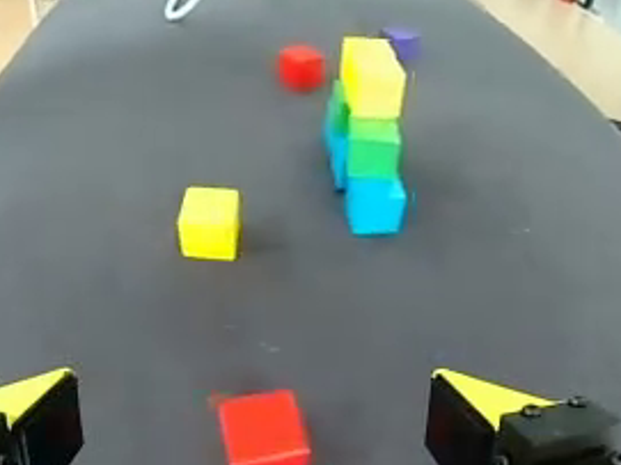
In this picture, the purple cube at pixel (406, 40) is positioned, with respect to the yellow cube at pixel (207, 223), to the right.
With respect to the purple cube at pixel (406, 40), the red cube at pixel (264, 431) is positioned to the left in the frame.
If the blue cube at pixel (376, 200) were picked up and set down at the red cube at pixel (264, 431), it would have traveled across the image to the left.
